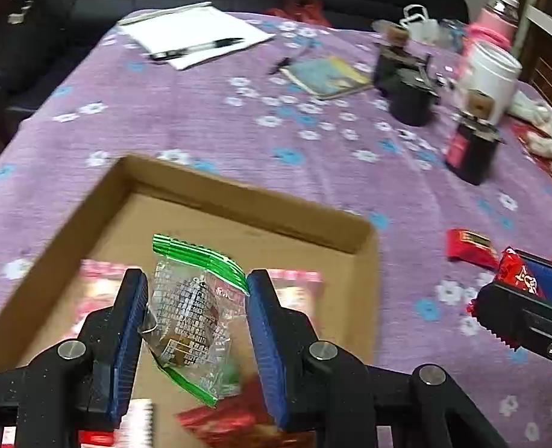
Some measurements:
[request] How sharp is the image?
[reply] Slightly soft, with smeared fine detail.
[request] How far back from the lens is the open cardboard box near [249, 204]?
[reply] I'd estimate 27.8 centimetres.
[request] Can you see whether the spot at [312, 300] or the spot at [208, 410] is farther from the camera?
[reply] The spot at [312, 300], by depth.
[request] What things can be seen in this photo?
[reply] An open box with several packets in it, a clear packet with green edges, black gripper fingers, a patterned purple cloth, white paper with a pen, a small red packet and some dark containers.
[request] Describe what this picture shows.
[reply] A black gripper holds a clear, green-edged packet over an open brown box of packets on a table with a floral purple cloth, while part of another black gripper with something red shows at the right.
